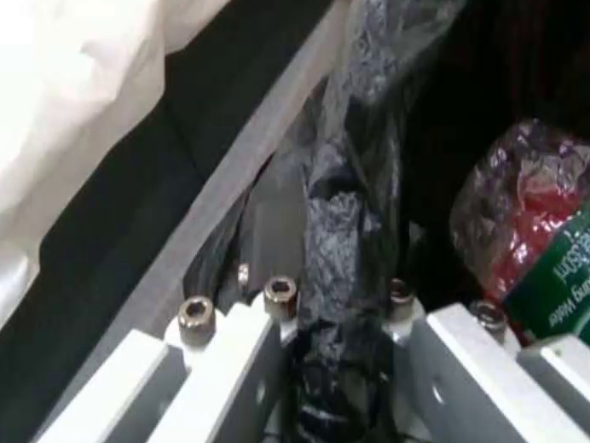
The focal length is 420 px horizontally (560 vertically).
> Which object, the spot at (14, 282) or the spot at (153, 373), has more distance to the camera?
spot at (14, 282)
> How far from the spot at (60, 169) is the spot at (165, 181) in mm? Digits only.
137
> Tell me whether the spot at (90, 427) is closer to the camera than the spot at (165, 181). Write 1 for yes and 0 for no.
1
> How far from the spot at (153, 373) is the spot at (14, 282) in mm? Digits only.
256
> Any idea how far the spot at (50, 84) is from the spot at (90, 427) in mm? Digits only.
251
